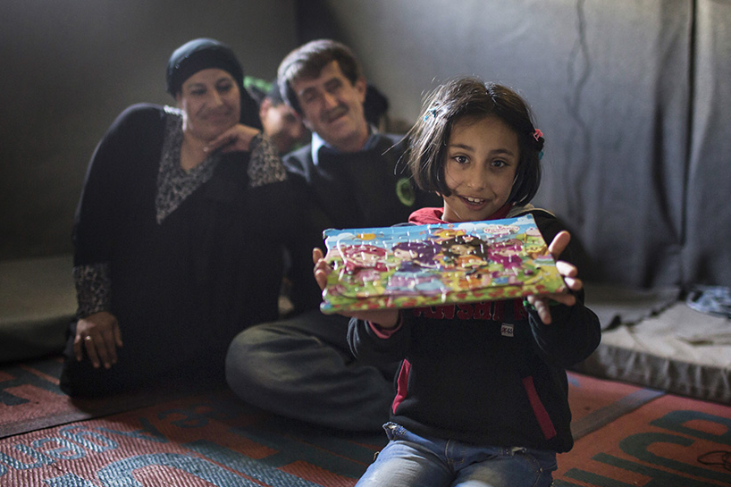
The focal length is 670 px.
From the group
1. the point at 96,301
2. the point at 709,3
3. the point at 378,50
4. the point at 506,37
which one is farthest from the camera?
the point at 378,50

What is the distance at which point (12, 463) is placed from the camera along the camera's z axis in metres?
1.68

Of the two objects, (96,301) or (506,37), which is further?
(506,37)

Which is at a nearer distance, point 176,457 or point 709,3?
point 176,457

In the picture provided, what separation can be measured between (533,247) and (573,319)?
132mm

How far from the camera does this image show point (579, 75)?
302 cm

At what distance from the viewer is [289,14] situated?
4115mm

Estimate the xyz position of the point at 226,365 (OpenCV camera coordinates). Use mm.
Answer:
(-414, 362, 2019)

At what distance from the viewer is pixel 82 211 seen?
6.97 feet

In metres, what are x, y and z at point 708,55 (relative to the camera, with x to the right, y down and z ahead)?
(1.41, -0.77, 2.66)

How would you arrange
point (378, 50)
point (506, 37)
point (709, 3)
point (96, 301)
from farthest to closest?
point (378, 50) > point (506, 37) > point (709, 3) > point (96, 301)

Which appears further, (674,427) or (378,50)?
(378,50)

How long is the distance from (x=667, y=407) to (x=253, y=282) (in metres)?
1.39

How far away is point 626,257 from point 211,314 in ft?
6.09

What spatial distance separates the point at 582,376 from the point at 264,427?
1188mm

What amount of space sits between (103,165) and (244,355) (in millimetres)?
769

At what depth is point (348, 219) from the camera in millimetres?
2144

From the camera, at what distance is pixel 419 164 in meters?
1.31

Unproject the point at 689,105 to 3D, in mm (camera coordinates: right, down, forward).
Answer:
(1364, -579, 2731)

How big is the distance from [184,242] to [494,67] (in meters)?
1.91

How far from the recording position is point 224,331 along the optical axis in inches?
87.3

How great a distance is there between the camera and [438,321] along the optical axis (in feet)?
4.01

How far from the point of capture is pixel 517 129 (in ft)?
4.07
